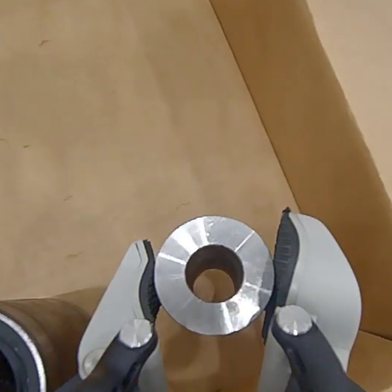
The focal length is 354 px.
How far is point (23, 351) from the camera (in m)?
0.102
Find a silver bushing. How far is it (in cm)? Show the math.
Pixel: (179, 270)
Edge pixels: (207, 335), (219, 216)
Span in the image = √((219 - 207)² + (335 - 216)²) = 120 px
Physical span ≈ 3.8 cm
Depth = focal length × physical span / span in the image = 354 × 3.8 / 120 = 11.2 cm
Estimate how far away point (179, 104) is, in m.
0.185
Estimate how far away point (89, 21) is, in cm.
18.5
